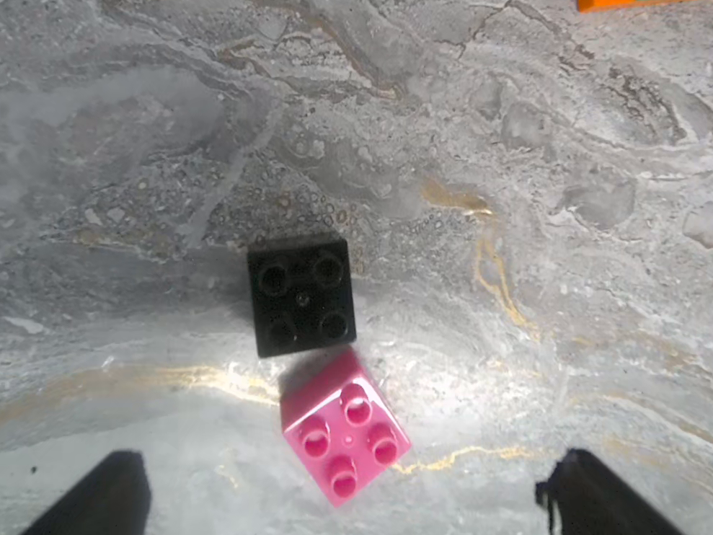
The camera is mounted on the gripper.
**Question:** In gripper-forward terms, how far away is the pink brick at (345, 429) from the tips (centimeters)?
**Answer:** 4.9 centimeters

**Question:** How far apart sideways are the gripper tips and the pink brick at (345, 429), and in what direction (centimeters)?
**Answer:** 0.2 centimeters to the left

